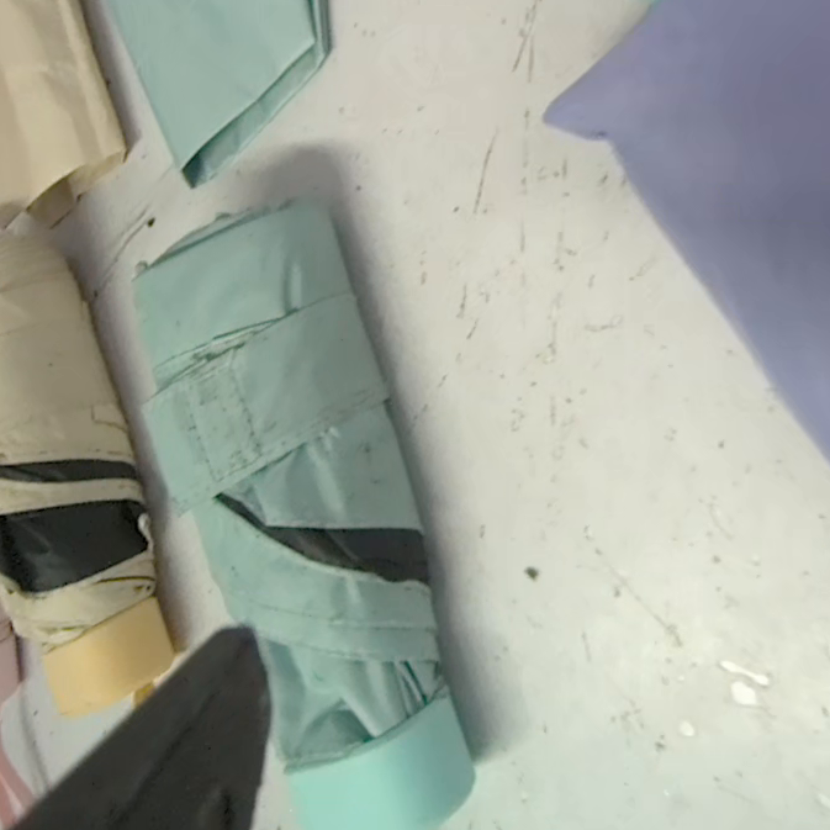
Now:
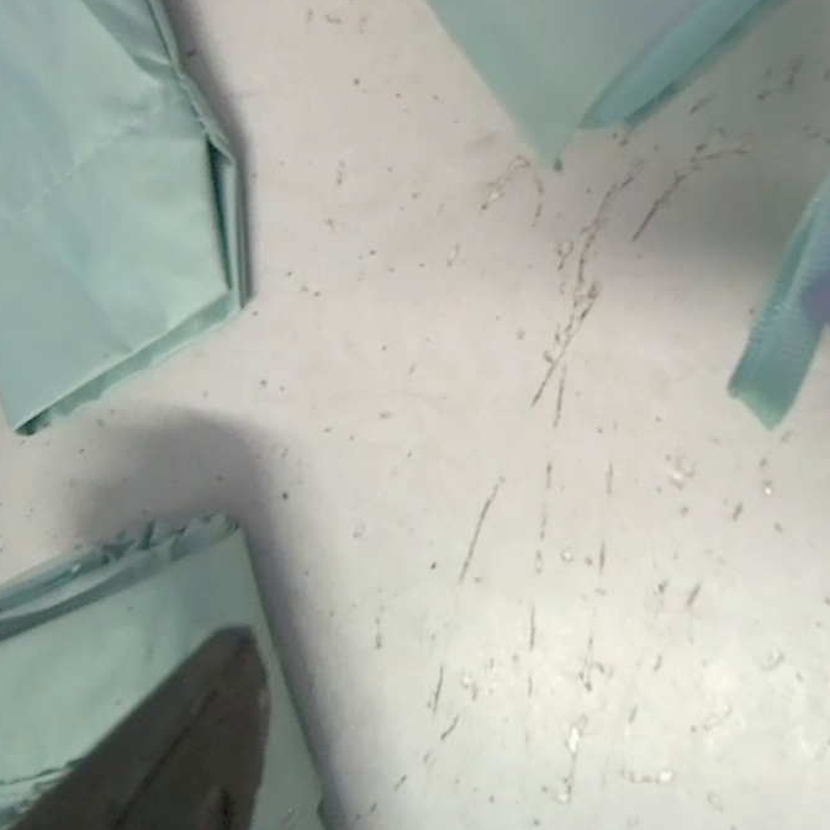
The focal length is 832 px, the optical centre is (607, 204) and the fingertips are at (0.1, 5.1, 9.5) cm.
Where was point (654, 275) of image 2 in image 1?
out of view
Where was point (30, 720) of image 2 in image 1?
[190, 311]
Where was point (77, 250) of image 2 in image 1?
[217, 31]
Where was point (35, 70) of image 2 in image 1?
out of view
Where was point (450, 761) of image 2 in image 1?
[474, 354]
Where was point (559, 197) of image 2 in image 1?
out of view
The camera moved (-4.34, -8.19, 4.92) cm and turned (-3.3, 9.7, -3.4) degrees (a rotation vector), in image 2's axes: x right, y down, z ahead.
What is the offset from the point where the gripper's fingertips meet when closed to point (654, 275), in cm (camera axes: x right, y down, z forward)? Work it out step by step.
Same point in image 1: out of view, so can't triangulate
Estimated depth ≈ 14.6 cm
Right of the camera = (x − centre x) × depth ÷ focal length = (654 − 607) × 14.6 ÷ 832 = 0.8 cm
Down from the camera = (y − centre y) × depth ÷ focal length = (275 − 204) × 14.6 ÷ 832 = 1.2 cm
From the fingertips = (right, down, depth) − fingertips = (0.8, 1.2, 14.6) − (0.1, 5.1, 9.5) = (0.7, -3.9, 5.1) cm
Is that point where the fingertips would close? no
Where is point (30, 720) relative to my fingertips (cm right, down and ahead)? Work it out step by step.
Same point in image 1: (190, 311)
Lens distortion: small
Without the rotation = (190, 311) rotated by (3.3, -9.7, 3.4) degrees = (-7, 240)
Disparity in y = 240 − 720 = -480 px
Pixels from centre = 240 − 204 = 36 px
Depth = (focal length × move down − pixels from centre × move ahead) ÷ disparity = (832 × (-8.19) − 36 × 4.92) ÷ (-480) = (-6814.08 − 177.12) ÷ (-480) = -6991.2 ÷ (-480) = 14.6 cm
Right of the camera ≈ -10.2 cm
Down from the camera ≈ 8.5 cm
From the fingertips = (right, down, depth) − fingertips = (-10.2, 8.5, 14.6) − (0.1, 5.1, 9.5) = (-10.3, 3.4, 5.1) cm
Is that point where the fingertips would close? no
